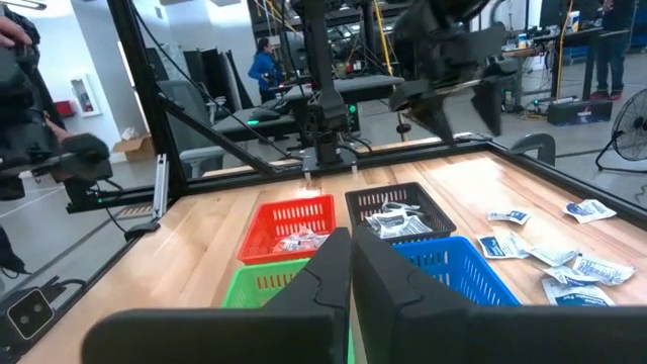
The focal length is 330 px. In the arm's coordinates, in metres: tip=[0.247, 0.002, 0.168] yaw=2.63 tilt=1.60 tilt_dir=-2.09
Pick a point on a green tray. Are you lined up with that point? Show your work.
Green tray: pixel (261, 279)
Spot straight below the gripper: below the image
Offset right in the image ≈ -0.093 m
Offset up in the image ≈ 0.191 m
Image right, in the arm's axes = (cos(yaw), sin(yaw)) = (cos(2.63), sin(2.63)) = (-0.872, 0.490)
Image up, in the arm's axes = (-sin(yaw), cos(yaw)) = (-0.490, -0.872)
Move = offset right × image right + offset up × image up = -0.093 × (-0.872, 0.490) + 0.191 × (-0.490, -0.872) = (-0.012, -0.212) m
New position = tip + move = (0.247, 0.002) + (-0.012, -0.212) = (0.235, -0.210) m
Distance to move = √((-0.012)² + (-0.212)²) = 0.212 m
Lined up (within 0.02 m)? 0.212 ≥ 0.02, so no
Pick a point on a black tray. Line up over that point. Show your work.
Black tray: pixel (365, 200)
Spot straight below the gripper: below the image
Offset right in the image ≈ 0.035 m
Offset up in the image ≈ 0.357 m
Image right, in the arm's axes = (cos(yaw), sin(yaw)) = (cos(2.63), sin(2.63)) = (-0.872, 0.490)
Image up, in the arm's axes = (-sin(yaw), cos(yaw)) = (-0.490, -0.872)
Move = offset right × image right + offset up × image up = 0.035 × (-0.872, 0.490) + 0.357 × (-0.490, -0.872) = (-0.205, -0.294) m
New position = tip + move = (0.247, 0.002) + (-0.205, -0.294) = (0.042, -0.292) m
Distance to move = √((-0.205)² + (-0.294)²) = 0.358 m
Lined up before moving (within 0.02 m)? 0.358 ≥ 0.02, so no
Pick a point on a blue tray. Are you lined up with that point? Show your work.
Blue tray: pixel (448, 257)
Spot straight below the gripper: below the image
Offset right in the image ≈ 0.099 m
Offset up in the image ≈ 0.192 m
Image right, in the arm's axes = (cos(yaw), sin(yaw)) = (cos(2.63), sin(2.63)) = (-0.872, 0.490)
Image up, in the arm's axes = (-sin(yaw), cos(yaw)) = (-0.490, -0.872)
Move = offset right × image right + offset up × image up = 0.099 × (-0.872, 0.490) + 0.192 × (-0.490, -0.872) = (-0.180, -0.119) m
New position = tip + move = (0.247, 0.002) + (-0.180, -0.119) = (0.067, -0.117) m
Distance to move = √((-0.180)² + (-0.119)²) = 0.216 m
Lined up (within 0.02 m)? 0.216 ≥ 0.02, so no
